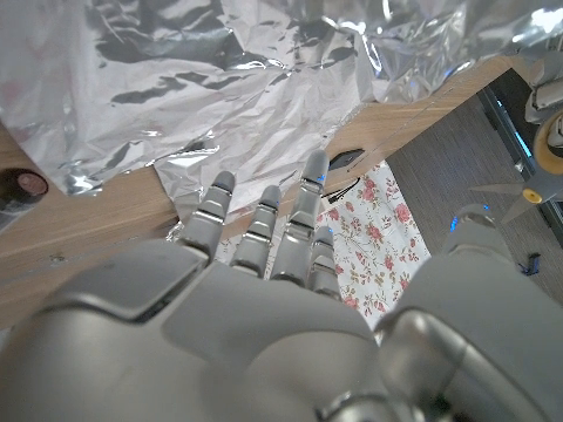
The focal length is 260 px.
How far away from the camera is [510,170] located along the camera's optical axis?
4.632 ft

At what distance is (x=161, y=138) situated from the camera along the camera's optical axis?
223 millimetres

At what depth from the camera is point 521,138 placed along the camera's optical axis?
1331 mm

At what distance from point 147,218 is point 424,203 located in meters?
1.940

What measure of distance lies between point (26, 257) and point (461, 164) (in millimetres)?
1979

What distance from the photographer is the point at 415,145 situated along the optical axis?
1.787 m

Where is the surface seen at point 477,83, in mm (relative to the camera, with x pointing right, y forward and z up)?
(434, 535, 260)

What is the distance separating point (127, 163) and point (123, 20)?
0.339 feet

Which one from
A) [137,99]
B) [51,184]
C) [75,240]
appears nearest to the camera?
[137,99]

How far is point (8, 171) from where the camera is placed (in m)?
0.192

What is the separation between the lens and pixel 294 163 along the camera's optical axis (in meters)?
0.424

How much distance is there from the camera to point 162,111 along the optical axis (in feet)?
0.662

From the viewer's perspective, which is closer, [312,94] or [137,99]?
[137,99]

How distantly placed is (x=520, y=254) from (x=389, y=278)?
3.845 ft

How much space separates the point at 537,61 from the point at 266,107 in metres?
0.210

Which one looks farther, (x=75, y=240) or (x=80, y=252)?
(x=80, y=252)

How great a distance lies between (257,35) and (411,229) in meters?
1.116

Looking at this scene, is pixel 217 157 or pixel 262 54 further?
pixel 217 157

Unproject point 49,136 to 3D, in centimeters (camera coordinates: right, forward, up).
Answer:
(-11.7, 15.1, 3.5)

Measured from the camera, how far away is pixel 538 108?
172mm

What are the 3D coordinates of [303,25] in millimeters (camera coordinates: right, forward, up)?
(16, 184, 119)

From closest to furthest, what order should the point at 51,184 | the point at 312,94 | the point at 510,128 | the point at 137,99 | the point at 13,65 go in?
1. the point at 13,65
2. the point at 137,99
3. the point at 51,184
4. the point at 312,94
5. the point at 510,128

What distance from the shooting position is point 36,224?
0.260 metres
